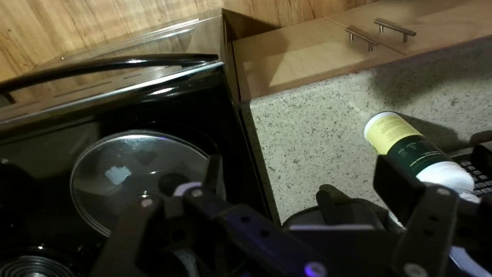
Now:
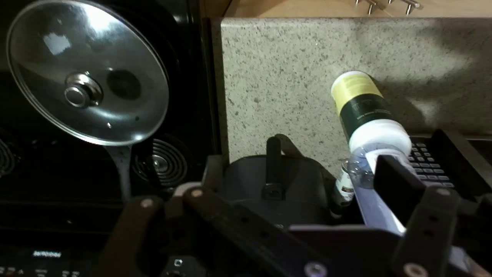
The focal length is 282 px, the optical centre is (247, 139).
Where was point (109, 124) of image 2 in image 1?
hidden
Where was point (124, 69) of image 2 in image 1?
[171, 172]
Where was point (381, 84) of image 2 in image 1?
[409, 117]
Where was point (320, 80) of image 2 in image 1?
[352, 128]
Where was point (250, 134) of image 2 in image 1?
[295, 192]
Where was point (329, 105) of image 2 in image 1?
[365, 147]
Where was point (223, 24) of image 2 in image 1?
[251, 106]
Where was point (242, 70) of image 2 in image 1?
[277, 139]
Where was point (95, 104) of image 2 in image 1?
hidden
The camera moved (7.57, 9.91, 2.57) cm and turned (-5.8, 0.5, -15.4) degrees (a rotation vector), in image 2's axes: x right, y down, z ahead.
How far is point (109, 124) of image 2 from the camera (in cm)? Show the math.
Same point in image 1: hidden, so can't triangulate
Estimated depth ≈ 56.9 cm
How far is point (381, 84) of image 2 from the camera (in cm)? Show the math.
Same point in image 1: (409, 117)
Lens distortion: small
With the camera's turn undone = (409, 117) rotated by (5.8, -0.5, 15.4) degrees = (410, 132)
Shift in y = 132 − 84 = 48 px
Pixels from centre = 132 − 139 = -7 px
Depth = (focal length × move down − pixels from centre × move ahead) ÷ shift = (282 × 9.91 − (-7) × 2.57) ÷ 48 = (2794.62 − (-17.99)) ÷ 48 = 2812.61 ÷ 48 = 58.6 cm
